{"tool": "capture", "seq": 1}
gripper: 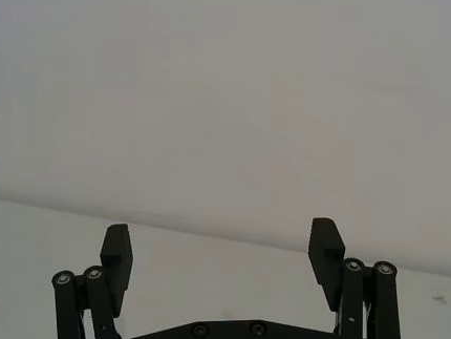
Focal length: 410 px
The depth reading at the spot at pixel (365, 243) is 46.6 centimetres.
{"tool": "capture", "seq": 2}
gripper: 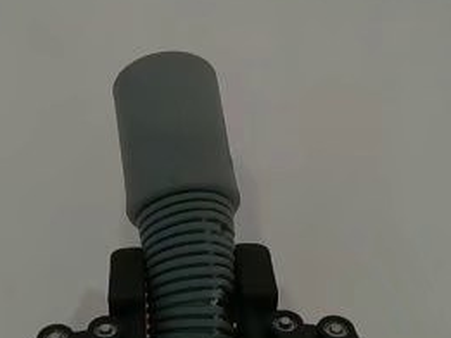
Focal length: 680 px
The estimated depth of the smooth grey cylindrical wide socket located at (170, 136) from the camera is 17.9 centimetres.
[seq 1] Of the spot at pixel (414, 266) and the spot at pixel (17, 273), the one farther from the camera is the spot at pixel (414, 266).
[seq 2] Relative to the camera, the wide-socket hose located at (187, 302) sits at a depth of 16.4 centimetres.
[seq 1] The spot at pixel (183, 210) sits 49.7 centimetres from the camera.
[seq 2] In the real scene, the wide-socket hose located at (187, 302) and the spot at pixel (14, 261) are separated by 10.6 centimetres, point to point.
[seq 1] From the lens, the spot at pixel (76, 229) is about 45.4 centimetres away.
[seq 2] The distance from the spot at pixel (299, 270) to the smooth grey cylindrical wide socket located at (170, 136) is 8.7 centimetres.
